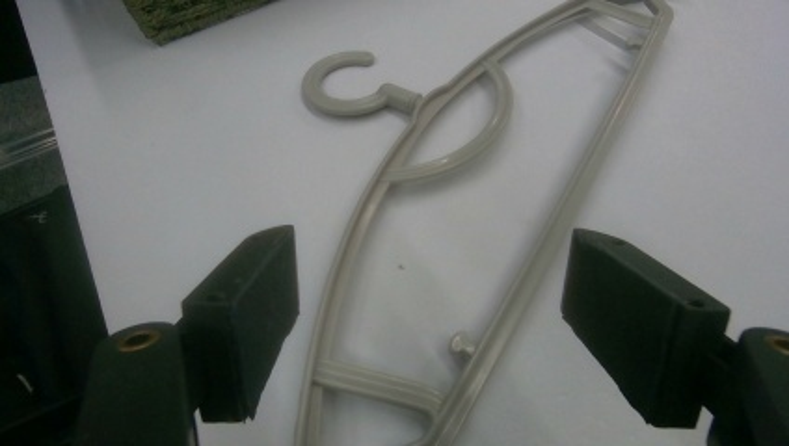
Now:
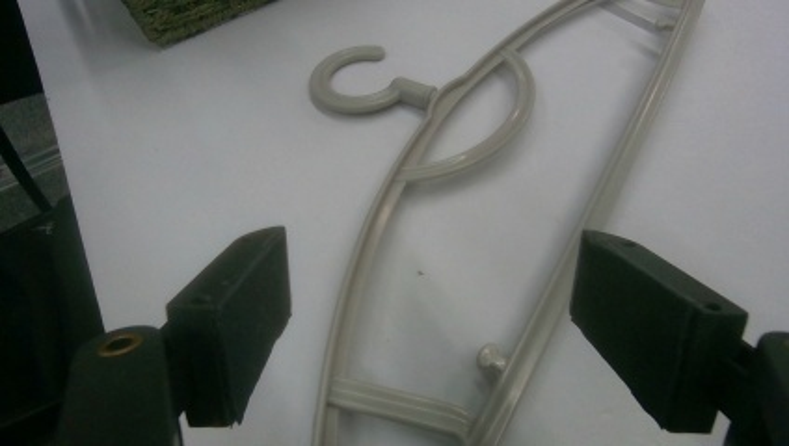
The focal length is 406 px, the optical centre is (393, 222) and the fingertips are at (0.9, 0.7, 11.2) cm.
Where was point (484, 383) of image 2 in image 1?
[455, 367]
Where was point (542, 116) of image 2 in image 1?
[519, 123]
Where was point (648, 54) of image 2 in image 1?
[618, 70]
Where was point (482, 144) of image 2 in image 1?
[463, 148]
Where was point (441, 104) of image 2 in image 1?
[426, 111]
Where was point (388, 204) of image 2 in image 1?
[372, 203]
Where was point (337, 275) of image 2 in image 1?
[324, 268]
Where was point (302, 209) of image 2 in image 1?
[294, 206]
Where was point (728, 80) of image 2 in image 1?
[688, 97]
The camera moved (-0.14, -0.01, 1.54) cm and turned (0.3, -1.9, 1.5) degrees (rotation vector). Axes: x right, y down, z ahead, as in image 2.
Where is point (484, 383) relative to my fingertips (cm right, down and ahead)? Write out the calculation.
Same point in image 1: (455, 367)
Lens distortion: small
Corrected for the turn = (455, 367) rotated by (-0.3, 1.9, -1.5) degrees = (473, 368)
Parallax in y = 368 - 383 = -15 px
Pixels from centre = 368 - 222 = 146 px
Depth = (focal length · move down - pixels from centre · move ahead) / parallax = (406 · (-0.01) - 146 · 1.54) / (-15) = (-4.06 - 224.84) / (-15) = -228.9 / (-15) = 15.3 cm
Right of the camera = (x - centre x) · depth / focal length = (484 - 393) · 15.3 / 406 = 3.4 cm
Down from the camera = (y - centre y) · depth / focal length = (383 - 222) · 15.3 / 406 = 6.1 cm
From the fingertips = (right, down, depth) - fingertips = (3.4, 6.1, 15.3) - (0.9, 0.7, 11.2) = (2.5, 5.4, 4.1) cm
Would the fingertips close on that exact spot? no
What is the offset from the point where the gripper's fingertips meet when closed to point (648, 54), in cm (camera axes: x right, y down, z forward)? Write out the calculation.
Same point in image 1: (618, 70)
Lens distortion: small
Corrected for the turn = (618, 70) rotated by (-0.3, 1.9, -1.5) degrees = (631, 63)
Parallax in x = 631 - 648 = -17 px
Pixels from centre = 631 - 393 = 238 px
Depth = (focal length · move right - pixels from centre · move ahead) / parallax = (406 · (-0.14) - 238 · 1.54) / (-17) = (-56.84 - 366.52) / (-17) = -423.36 / (-17) = 24.9 cm
Right of the camera ≈ 15.8 cm
Down from the camera ≈ -10.4 cm
From the fingertips = (right, down, depth) - fingertips = (15.8, -10.4, 24.9) - (0.9, 0.7, 11.2) = (14.9, -11.1, 13.7) cm
Would the fingertips close on that exact spot? no
